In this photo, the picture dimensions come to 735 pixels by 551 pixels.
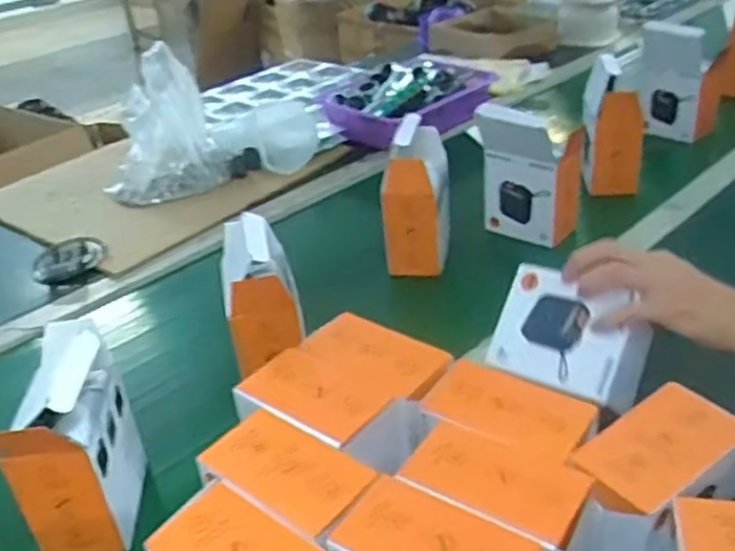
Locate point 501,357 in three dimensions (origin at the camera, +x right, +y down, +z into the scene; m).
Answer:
(0.117, 0.072, 0.642)

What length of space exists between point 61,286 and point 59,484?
45.2 cm

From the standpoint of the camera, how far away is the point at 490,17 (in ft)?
5.496

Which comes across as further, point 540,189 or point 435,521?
point 540,189

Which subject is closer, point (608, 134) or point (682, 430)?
point (682, 430)

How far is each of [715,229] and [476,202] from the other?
31.2 centimetres

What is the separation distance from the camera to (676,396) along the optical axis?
50.2cm

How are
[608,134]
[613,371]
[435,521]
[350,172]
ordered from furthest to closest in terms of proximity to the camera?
[350,172]
[608,134]
[613,371]
[435,521]

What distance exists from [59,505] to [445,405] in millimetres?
291

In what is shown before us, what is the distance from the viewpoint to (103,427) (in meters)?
0.559

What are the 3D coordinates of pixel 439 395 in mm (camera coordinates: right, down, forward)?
(53, 87, 536)

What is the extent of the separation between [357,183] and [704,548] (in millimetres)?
812

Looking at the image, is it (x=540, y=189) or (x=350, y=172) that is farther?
(x=350, y=172)

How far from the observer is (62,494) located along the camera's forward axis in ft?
1.760

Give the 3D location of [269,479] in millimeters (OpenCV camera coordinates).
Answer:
(-64, 133, 483)

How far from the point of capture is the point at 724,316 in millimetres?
583

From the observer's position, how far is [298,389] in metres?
0.566

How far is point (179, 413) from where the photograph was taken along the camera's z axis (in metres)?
0.729

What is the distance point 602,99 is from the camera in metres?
1.014

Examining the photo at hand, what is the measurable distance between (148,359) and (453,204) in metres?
0.428

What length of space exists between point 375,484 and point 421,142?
1.708ft

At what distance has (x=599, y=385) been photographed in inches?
23.24

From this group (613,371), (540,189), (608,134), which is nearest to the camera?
(613,371)
